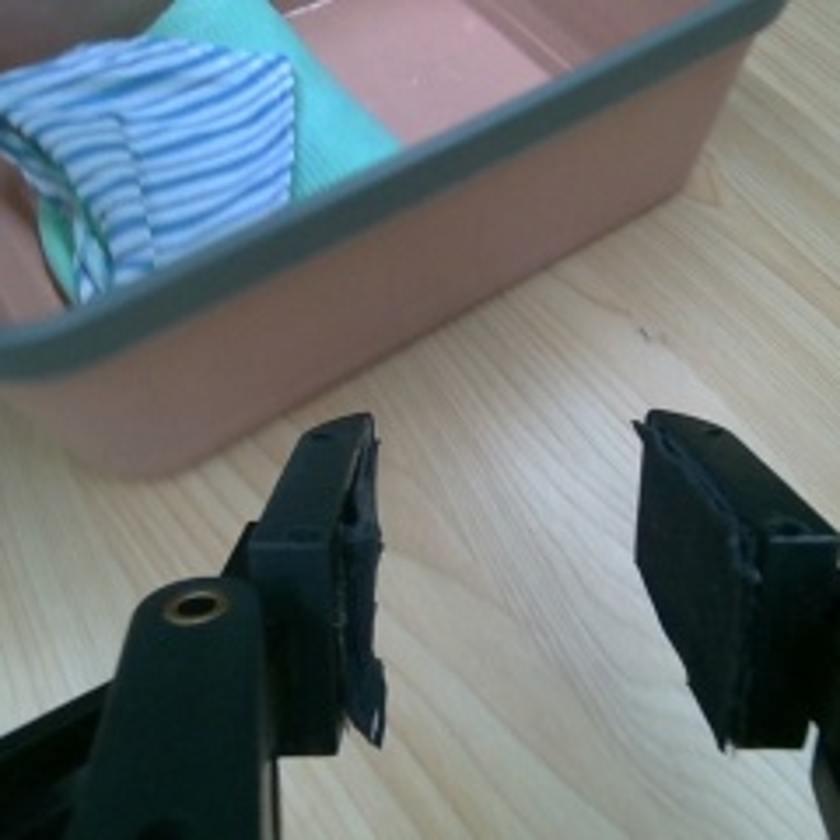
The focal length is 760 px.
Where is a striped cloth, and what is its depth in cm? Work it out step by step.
Pixel: (141, 127)
Edge pixels: (38, 191), (288, 66)
Apparent size = √((288 − 38)² + (191 − 66)²) = 280 px
Real size ≈ 9.6 cm
Depth = focal length × real size / apparent size = 760 × 9.6 / 280 = 26.1 cm
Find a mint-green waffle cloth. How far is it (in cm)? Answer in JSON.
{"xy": [348, 141], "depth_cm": 26.1}
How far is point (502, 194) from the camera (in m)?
0.214
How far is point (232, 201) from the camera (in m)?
0.250
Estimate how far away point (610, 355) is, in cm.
25.8
